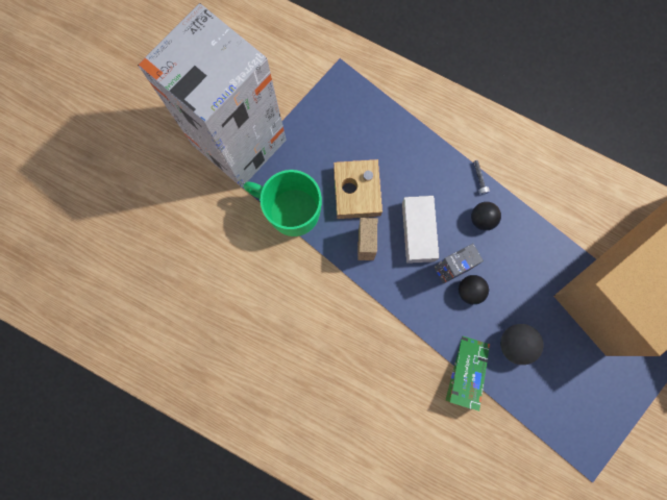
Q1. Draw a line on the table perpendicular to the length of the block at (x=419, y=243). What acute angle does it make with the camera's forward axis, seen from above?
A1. 87 degrees

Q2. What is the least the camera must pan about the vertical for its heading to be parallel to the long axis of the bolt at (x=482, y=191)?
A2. 10 degrees

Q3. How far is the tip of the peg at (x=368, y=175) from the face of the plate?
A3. 1.0 centimeters

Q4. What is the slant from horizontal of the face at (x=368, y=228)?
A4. 0 degrees

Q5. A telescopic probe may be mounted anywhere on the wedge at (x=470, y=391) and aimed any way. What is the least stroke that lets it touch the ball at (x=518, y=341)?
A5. 1.8 centimeters

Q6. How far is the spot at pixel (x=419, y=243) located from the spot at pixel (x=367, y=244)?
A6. 8.6 centimeters

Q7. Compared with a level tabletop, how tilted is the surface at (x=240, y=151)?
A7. 90 degrees

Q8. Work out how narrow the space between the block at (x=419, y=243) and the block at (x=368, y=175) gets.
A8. 3.3 centimeters

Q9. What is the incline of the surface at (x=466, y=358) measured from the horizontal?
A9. 21 degrees

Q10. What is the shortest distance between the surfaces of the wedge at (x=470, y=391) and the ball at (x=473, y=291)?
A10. 4.8 centimeters

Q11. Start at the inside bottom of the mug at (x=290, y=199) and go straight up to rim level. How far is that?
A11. 7.2 centimeters

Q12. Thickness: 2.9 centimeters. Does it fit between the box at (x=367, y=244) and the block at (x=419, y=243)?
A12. Yep

